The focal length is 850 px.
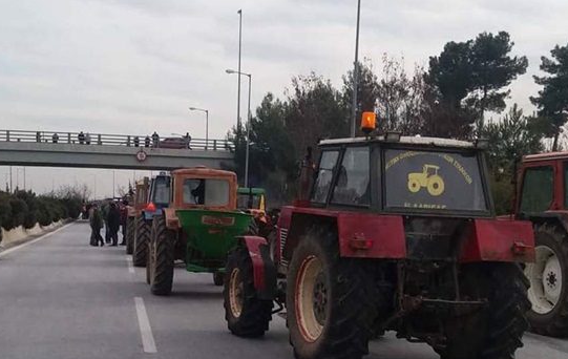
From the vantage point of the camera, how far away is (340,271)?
8277mm

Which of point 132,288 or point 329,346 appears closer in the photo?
point 329,346

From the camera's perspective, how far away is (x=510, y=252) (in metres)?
8.47

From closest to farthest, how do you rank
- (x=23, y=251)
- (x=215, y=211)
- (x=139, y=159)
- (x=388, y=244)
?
(x=388, y=244) < (x=215, y=211) < (x=23, y=251) < (x=139, y=159)

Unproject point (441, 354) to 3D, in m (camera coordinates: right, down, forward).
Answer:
(1.71, 1.90, 9.22)

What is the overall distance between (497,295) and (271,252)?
10.3ft

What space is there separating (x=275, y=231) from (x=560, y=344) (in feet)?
13.6

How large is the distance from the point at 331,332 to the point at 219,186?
11373 millimetres

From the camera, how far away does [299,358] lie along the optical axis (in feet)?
29.2

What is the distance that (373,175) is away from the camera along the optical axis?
868cm

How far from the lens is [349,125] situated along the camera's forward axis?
123 ft

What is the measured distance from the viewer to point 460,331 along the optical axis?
8792mm

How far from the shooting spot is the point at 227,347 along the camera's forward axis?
33.5 feet

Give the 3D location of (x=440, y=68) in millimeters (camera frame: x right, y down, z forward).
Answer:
(8046, -5697, 43776)

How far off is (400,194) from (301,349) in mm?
1916

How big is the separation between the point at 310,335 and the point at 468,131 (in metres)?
27.6

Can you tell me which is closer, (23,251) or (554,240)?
(554,240)

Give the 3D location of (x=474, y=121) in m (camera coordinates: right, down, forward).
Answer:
(8.73, -2.68, 39.11)

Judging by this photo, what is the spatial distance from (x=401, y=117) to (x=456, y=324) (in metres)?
26.2

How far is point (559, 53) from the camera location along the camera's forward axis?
44528 mm

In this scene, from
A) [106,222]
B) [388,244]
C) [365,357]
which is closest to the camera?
[388,244]

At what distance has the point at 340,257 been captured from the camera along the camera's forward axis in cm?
832

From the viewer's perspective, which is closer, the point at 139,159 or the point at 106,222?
the point at 106,222
